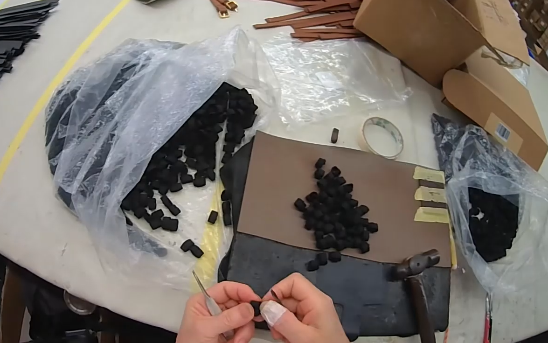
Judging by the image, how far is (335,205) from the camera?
38.3 centimetres

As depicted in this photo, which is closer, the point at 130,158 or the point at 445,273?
the point at 130,158

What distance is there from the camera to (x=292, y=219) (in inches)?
14.70

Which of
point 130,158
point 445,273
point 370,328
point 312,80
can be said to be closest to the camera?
point 130,158

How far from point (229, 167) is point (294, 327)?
235mm

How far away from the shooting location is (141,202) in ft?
1.153

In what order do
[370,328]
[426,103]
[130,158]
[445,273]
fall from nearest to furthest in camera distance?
[130,158] → [370,328] → [445,273] → [426,103]

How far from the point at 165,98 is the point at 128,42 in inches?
6.52

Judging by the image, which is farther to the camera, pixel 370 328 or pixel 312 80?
pixel 312 80

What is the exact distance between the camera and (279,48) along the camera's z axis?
534mm

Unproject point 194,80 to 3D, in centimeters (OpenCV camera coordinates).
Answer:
(-8.8, -10.2, 30.5)

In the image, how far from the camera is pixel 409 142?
1.634ft

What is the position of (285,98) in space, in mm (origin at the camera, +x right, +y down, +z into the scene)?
(20, -121, 468)

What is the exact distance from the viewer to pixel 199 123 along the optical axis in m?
0.401

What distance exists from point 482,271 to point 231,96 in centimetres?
53.6

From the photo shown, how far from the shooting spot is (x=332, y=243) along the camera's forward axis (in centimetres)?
36.1

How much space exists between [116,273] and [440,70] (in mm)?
720

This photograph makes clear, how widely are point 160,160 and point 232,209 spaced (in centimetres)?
12.5

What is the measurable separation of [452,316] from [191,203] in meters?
0.471

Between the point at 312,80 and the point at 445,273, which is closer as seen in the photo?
the point at 445,273

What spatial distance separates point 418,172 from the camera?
0.446 m

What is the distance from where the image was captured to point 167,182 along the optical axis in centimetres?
37.3

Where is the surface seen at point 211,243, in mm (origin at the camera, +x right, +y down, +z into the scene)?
(-79, 93, 356)
